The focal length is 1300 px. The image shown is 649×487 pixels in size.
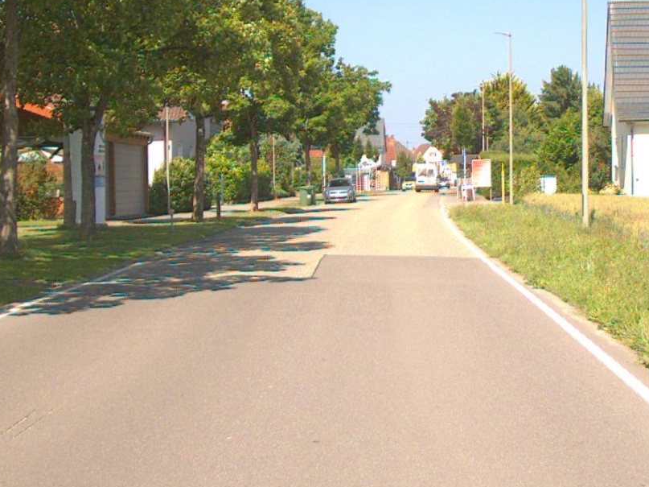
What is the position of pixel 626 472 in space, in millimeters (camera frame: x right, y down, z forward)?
(1565, 1132, 6713)

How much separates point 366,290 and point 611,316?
14.9 ft

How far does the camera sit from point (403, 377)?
1006cm

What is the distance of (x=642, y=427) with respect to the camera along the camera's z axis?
7926 mm

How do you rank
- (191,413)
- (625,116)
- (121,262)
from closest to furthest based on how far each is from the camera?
1. (191,413)
2. (121,262)
3. (625,116)

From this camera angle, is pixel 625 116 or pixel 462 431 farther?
pixel 625 116

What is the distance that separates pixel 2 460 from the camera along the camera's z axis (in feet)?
24.2

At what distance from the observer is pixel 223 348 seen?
1164 cm

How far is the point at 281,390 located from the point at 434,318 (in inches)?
183

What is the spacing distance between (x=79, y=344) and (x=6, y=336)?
3.94ft

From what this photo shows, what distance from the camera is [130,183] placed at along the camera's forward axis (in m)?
50.9

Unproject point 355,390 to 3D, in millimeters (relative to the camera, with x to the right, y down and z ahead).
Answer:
(225, 1002, 9442)

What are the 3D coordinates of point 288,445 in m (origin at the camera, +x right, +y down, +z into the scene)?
(-0.20, 1.09, 7.47)

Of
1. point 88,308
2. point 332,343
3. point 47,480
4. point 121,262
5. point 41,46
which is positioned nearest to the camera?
point 47,480

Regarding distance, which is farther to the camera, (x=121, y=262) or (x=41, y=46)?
(x=41, y=46)

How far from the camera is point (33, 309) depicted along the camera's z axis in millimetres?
15668

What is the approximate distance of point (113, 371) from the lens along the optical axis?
1059 centimetres

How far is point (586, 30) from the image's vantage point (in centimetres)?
2997

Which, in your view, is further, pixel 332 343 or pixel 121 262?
pixel 121 262

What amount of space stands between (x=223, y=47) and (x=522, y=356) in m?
20.7

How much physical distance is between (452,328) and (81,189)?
25213mm

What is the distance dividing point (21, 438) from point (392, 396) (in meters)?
2.53

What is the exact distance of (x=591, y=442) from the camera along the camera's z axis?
7447mm
